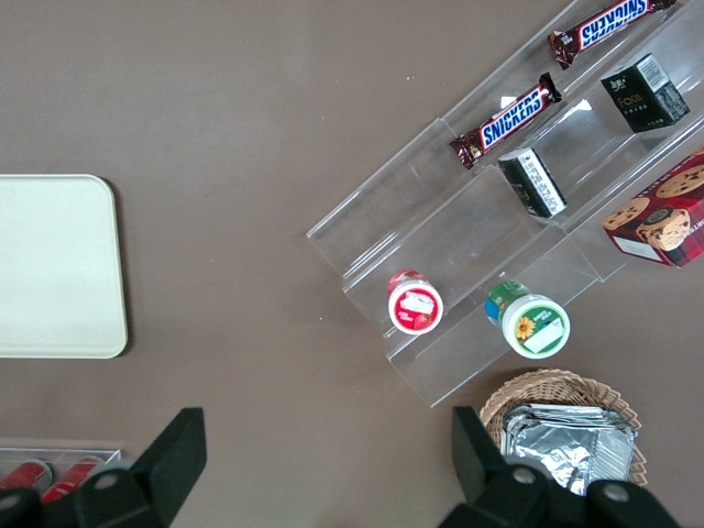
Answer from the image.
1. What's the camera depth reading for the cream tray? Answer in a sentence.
The cream tray is at a depth of 0.60 m.
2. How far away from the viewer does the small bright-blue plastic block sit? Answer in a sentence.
I can't spot any small bright-blue plastic block.
